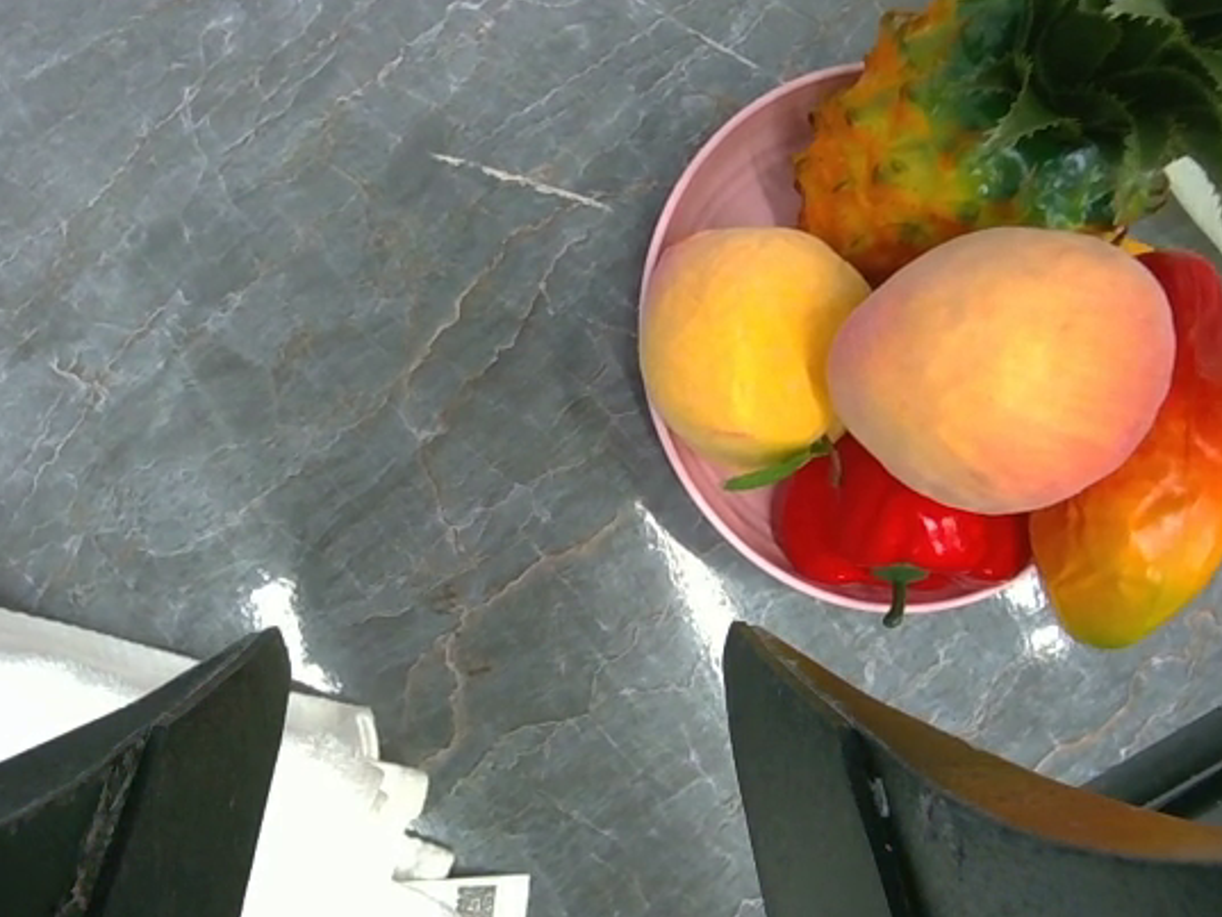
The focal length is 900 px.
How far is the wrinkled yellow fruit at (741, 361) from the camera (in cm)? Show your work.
Physical span ≈ 7.3 cm
Endpoints: (720, 463), (770, 227)
Apparent span = √((770 - 720)² + (463 - 227)²) = 241 px
Distance = focal length · physical span / apparent span = 900 · 7.3 / 241 = 27.3 cm
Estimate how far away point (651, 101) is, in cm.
33.4
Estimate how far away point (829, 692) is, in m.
0.111
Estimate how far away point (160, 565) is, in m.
0.310
